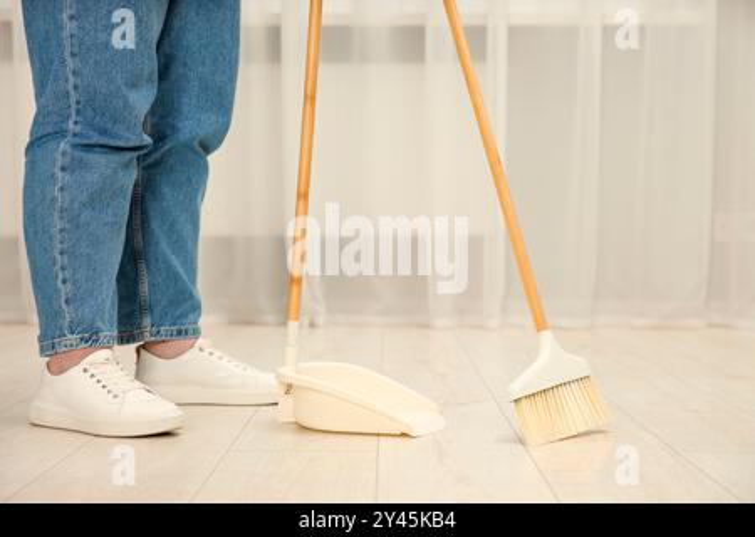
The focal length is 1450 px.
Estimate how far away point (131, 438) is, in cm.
233.0
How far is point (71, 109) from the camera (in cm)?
231.1
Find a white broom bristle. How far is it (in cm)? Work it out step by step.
Location: (561, 411)
Endpoints: (519, 422), (603, 401)
Size in the image = √((603 − 519)² + (422 − 401)²) = 87 px
Actual size ≈ 13.7 cm
Depth = focal length × actual size / size in the image = 1450 × 13.7 / 87 = 228.3 cm
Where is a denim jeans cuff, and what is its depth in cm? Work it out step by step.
Location: (158, 334)
Endpoints: (116, 338), (200, 329)
Size in the image = √((200 − 116)² + (338 − 329)²) = 84 px
Actual size ≈ 14.9 cm
Depth = focal length × actual size / size in the image = 1450 × 14.9 / 84 = 257.2 cm
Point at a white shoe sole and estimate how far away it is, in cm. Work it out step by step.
Location: (99, 425)
Endpoints: (29, 418), (180, 427)
Size in the image = √((180 − 29)² + (427 − 418)²) = 151 px
Actual size ≈ 24.8 cm
Depth = focal length × actual size / size in the image = 1450 × 24.8 / 151 = 238.1 cm
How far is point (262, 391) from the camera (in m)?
2.609
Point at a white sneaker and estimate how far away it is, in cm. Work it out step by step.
Location: (101, 401)
Endpoints: (37, 393), (182, 413)
Size in the image = √((182 − 37)² + (413 − 393)²) = 146 px
Actual size ≈ 23.6 cm
Depth = focal length × actual size / size in the image = 1450 × 23.6 / 146 = 234.4 cm
